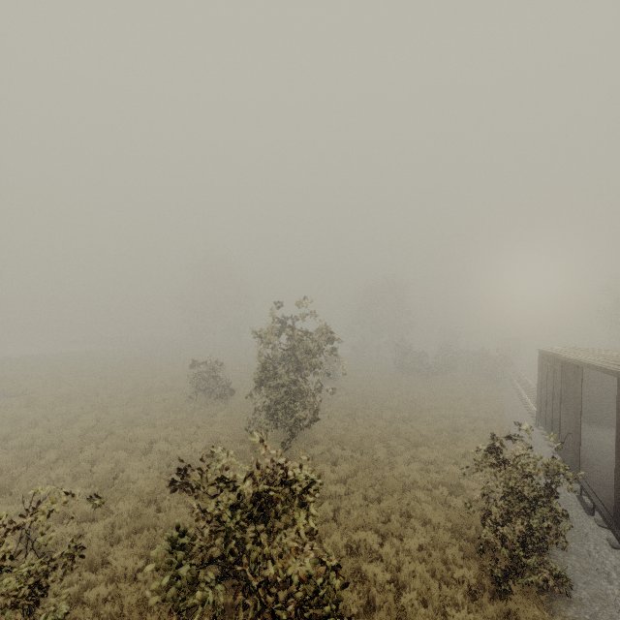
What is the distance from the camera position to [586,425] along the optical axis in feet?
49.6

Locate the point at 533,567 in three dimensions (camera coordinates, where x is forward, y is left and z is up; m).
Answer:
(6.84, -4.93, -5.67)

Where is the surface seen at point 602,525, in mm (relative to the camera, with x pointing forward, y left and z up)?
(9055, -8531, -6296)

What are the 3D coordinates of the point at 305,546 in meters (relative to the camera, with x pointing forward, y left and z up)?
(5.07, 0.07, -3.87)

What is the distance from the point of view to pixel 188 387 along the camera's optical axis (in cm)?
2336

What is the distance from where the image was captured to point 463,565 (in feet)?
25.1

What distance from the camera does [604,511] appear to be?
7.64m

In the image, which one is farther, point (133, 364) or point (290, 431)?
point (133, 364)

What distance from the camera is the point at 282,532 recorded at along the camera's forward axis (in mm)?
5238

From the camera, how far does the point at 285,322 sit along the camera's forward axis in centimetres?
1470

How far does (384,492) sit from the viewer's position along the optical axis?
10.8 m

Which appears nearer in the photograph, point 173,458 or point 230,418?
point 173,458

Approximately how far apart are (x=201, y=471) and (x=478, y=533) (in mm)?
8295

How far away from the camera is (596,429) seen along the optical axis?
47.8ft

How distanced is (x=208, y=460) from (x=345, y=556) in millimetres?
6565

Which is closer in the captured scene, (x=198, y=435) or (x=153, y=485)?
(x=153, y=485)

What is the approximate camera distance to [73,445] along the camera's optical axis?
40.7ft

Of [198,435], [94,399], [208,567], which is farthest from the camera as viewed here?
[94,399]

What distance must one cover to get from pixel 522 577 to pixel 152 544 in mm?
9260

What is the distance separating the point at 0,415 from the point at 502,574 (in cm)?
2215

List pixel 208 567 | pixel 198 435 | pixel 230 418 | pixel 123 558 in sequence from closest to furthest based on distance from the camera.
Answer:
pixel 123 558 < pixel 208 567 < pixel 198 435 < pixel 230 418
